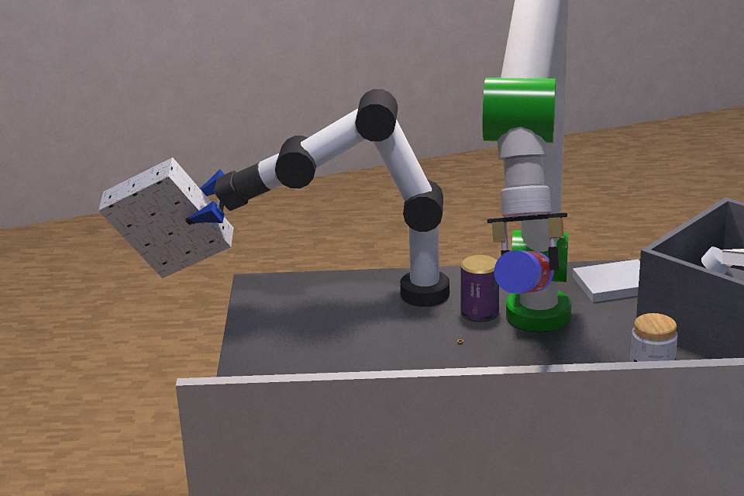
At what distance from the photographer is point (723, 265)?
2.420 meters

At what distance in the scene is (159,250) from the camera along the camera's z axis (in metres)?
2.584

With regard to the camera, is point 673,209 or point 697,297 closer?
point 697,297

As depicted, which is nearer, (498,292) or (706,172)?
(498,292)

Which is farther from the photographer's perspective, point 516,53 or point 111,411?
point 111,411

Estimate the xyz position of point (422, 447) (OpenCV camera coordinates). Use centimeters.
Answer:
(7.8, 30.8, 200.0)

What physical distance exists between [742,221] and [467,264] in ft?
1.814

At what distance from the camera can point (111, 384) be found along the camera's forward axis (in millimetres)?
3684

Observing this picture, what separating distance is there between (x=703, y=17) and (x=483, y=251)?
5.268ft

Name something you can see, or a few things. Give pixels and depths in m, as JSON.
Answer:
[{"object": "can", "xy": [479, 288], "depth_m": 2.460}, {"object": "box", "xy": [609, 280], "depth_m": 2.583}]

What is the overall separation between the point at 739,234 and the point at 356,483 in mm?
996

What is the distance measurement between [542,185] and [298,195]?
295.4 centimetres

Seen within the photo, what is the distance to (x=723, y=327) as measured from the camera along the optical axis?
2.303 metres

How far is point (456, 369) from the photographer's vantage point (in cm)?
195.7

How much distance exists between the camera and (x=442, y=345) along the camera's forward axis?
242.3 centimetres

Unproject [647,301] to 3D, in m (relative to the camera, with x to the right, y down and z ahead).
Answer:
(0.510, 0.100, 2.403)

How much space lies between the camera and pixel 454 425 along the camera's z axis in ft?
6.502

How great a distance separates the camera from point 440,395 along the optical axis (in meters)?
1.957
